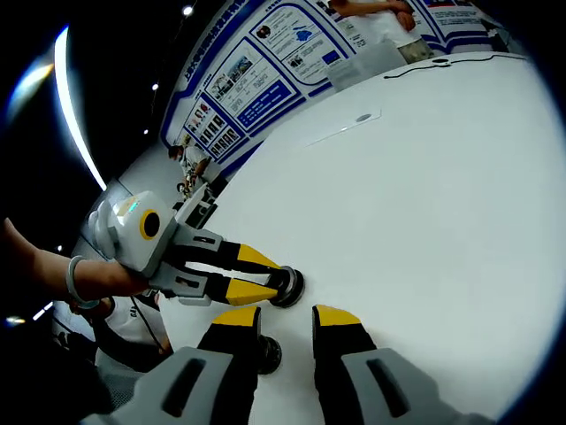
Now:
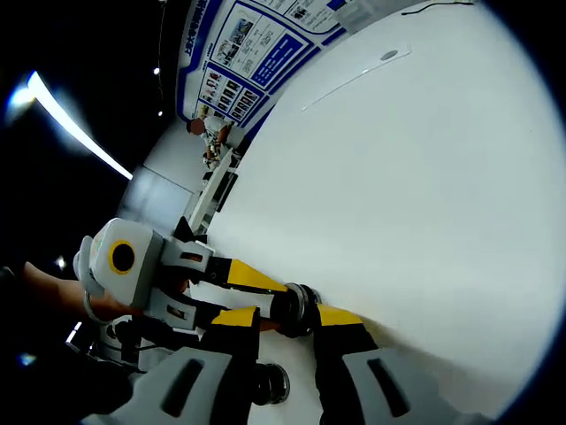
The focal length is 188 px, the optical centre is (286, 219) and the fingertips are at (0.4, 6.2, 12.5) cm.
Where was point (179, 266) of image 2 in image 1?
[192, 246]
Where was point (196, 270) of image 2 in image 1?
[209, 250]
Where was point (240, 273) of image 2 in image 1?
[247, 253]
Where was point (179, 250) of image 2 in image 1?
[191, 234]
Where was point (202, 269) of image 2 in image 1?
[215, 249]
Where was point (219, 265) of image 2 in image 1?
[227, 249]
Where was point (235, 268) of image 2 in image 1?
[243, 250]
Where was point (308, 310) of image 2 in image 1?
[296, 287]
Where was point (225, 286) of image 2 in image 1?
[230, 267]
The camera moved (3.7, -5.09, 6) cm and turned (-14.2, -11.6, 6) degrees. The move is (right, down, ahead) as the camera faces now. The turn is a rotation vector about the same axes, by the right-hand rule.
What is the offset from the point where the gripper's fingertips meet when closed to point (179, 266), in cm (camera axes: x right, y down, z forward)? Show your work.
Match in image 1: (192, 246)
Lens distortion: too large to triangulate
Estimated depth ≈ 14.2 cm
Right of the camera ≈ -9.4 cm
Down from the camera ≈ 4.2 cm
Offset = (right, down, depth) − fingertips = (-9.4, 4.2, 14.2) − (0.4, 6.2, 12.5) = (-9.8, -2.0, 1.7) cm
Is that point where the fingertips would close? no
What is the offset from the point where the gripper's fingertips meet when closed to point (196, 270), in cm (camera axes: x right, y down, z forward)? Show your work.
Match in image 1: (209, 250)
Lens distortion: large, but it has little effect on this depth
Corrected for the turn = (209, 250) rotated by (14.2, 11.6, -6) degrees = (252, 208)
Shift in y = 208 − 270 = -62 px
Pixels from centre = 208 − 219 = -11 px
Depth = (focal length × move down − pixels from centre × move ahead) / shift = (188 × (-5.09) − (-11) × 6) / (-62) = (-956.92 − (-66)) / (-62) = -890.92 / (-62) = 14.4 cm
Right of the camera ≈ -7.7 cm
Down from the camera ≈ 4.4 cm
Offset = (right, down, depth) − fingertips = (-7.7, 4.4, 14.4) − (0.4, 6.2, 12.5) = (-8.1, -1.8, 1.9) cm
Is that point where the fingertips would close? no
